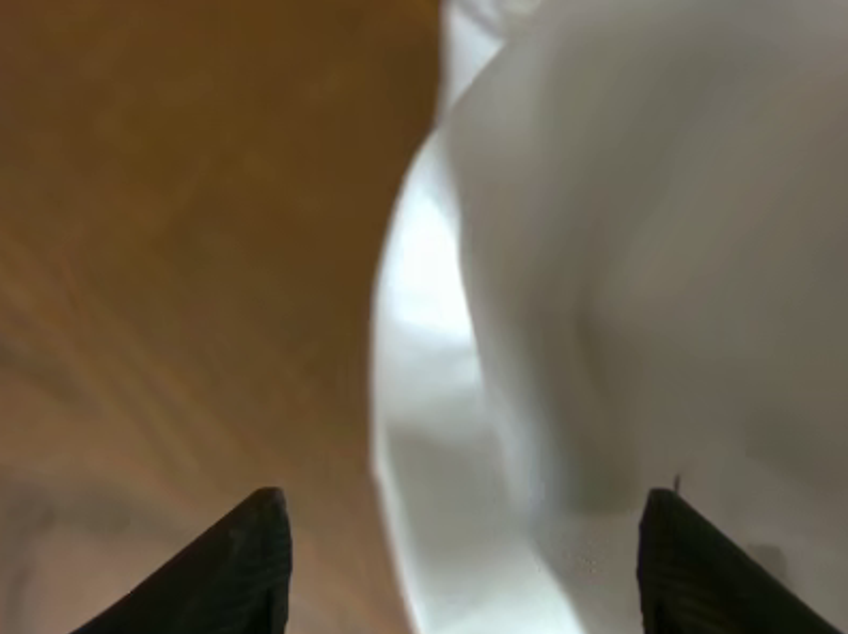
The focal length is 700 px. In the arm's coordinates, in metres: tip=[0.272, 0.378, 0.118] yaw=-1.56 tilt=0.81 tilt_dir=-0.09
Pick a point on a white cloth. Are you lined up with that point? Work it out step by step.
White cloth: at (767, 272)
Spot straight below the gripper: (423, 553)
Offset right in the image ≈ 0.128 m
Offset up in the image ≈ 0.101 m
Image right, in the arm's axes = (cos(yaw), sin(yaw)) = (cos(-1.56), sin(-1.56)) = (0.011, -1.000)
Image up, in the arm's axes = (-sin(yaw), cos(yaw)) = (1.000, 0.011)
Move = offset right × image right + offset up × image up = 0.128 × (0.011, -1.000) + 0.101 × (1.000, 0.011) = (0.102, -0.127) m
Target = tip + move = (0.272, 0.378) + (0.102, -0.127) = (0.374, 0.251) m
Length of the move = √(0.102² + (-0.127)²) = 0.163 m
Lined up (within 0.02 m)? 0.163 ≥ 0.02, so no
